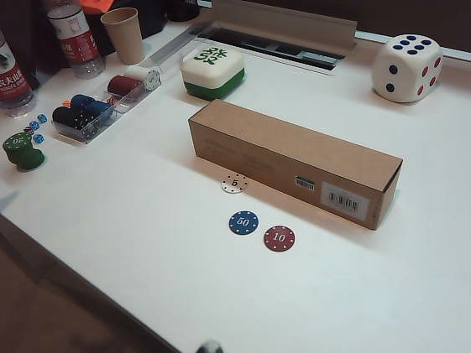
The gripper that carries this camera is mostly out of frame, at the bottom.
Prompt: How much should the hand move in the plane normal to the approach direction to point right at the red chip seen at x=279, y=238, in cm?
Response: In gripper coordinates, pointing the fingers straight at the red chip seen at x=279, y=238 calls for a shift of 4.4 cm right and 20.6 cm down.

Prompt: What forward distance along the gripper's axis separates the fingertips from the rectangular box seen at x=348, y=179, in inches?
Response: I'd say 13.0 in.

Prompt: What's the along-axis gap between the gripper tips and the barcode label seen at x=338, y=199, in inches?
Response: That'd be 13.5 in.

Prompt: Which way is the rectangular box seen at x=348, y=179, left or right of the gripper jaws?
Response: I'd say right.

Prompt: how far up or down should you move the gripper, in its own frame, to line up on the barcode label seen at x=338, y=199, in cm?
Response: In the tool frame, the vertical correction needed to align with the barcode label seen at x=338, y=199 is 16.3 cm down.

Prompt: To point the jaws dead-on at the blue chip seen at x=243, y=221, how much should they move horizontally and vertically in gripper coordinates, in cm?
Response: To center the blue chip seen at x=243, y=221 on the tool axis, the gripper moves 0.1 cm left and 20.2 cm down.

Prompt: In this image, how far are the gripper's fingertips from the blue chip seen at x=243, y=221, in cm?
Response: approx 40.1 cm

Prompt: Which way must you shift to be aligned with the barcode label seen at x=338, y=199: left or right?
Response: Easy: right.

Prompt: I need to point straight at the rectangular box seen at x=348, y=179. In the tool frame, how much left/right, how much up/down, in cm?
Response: The gripper should go 12.0 cm right and 12.9 cm down.

